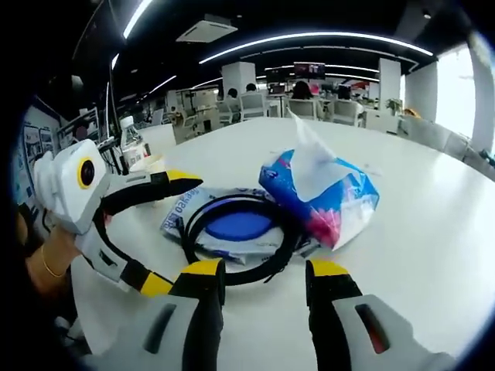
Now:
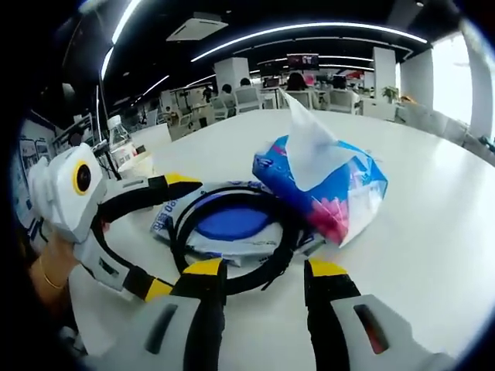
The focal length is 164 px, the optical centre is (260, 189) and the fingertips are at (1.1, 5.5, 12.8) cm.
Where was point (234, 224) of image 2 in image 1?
[240, 227]
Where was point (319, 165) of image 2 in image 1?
[318, 179]
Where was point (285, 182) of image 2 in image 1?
[287, 192]
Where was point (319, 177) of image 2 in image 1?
[317, 190]
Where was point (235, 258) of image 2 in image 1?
[241, 256]
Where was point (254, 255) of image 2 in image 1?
[258, 254]
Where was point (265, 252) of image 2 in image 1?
[267, 252]
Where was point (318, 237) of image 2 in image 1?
[314, 242]
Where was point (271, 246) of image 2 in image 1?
[272, 247]
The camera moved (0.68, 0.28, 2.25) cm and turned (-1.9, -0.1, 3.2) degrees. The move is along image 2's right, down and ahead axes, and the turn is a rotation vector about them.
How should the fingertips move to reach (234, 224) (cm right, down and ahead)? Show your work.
Match in image 1: (240, 227)
Lens distortion: small
With the camera's turn undone = (240, 227) rotated by (1.9, 0.1, -3.2) degrees = (242, 222)
Shift in x = 242 - 234 = 8 px, too small to triangulate
Depth by eye ~ 17.3 cm
Right of the camera = (x - centre x) * depth / focal length = (234 - 260) * 17.3 / 164 = -2.7 cm
Down from the camera = (y - centre y) * depth / focal length = (224 - 189) * 17.3 / 164 = 3.7 cm
From the fingertips = (right, down, depth) - fingertips = (-2.7, 3.7, 17.3) - (1.1, 5.5, 12.8) = (-3.8, -1.8, 4.5) cm
Between the fingers? no
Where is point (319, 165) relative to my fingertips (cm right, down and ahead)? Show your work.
Match in image 1: (318, 179)
Lens distortion: small
With the camera's turn undone = (318, 179) rotated by (1.9, 0.1, -3.2) degrees = (318, 170)
Shift in y = 170 - 165 = 5 px, too small to triangulate
Depth by eye ~ 14.1 cm
Right of the camera ~ 5.3 cm
Down from the camera ~ -2.1 cm
From the fingertips = (right, down, depth) - fingertips = (5.3, -2.1, 14.1) - (1.1, 5.5, 12.8) = (4.2, -7.6, 1.3) cm
Between the fingers? no
